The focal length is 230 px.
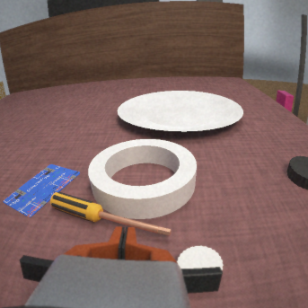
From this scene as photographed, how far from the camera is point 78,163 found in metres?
0.277

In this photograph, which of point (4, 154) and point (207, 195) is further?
point (4, 154)

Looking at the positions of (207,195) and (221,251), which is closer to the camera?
(221,251)

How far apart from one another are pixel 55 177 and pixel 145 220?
12.9 centimetres

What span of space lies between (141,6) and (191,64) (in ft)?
0.850

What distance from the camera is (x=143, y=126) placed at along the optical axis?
327 mm

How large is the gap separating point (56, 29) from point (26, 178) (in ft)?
2.143

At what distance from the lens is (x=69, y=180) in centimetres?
24.5

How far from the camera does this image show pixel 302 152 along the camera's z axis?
27.6 centimetres

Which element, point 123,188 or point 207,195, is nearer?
point 123,188

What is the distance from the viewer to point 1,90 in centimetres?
215.2

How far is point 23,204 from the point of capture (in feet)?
0.681

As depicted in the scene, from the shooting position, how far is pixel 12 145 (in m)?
0.337

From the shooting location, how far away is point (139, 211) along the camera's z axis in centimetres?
18.8

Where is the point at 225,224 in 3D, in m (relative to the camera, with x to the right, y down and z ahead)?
(0.062, 0.060, 0.182)

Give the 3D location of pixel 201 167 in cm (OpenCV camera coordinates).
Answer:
(5.6, 1.6, 26.0)

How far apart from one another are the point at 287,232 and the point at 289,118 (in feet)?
1.010
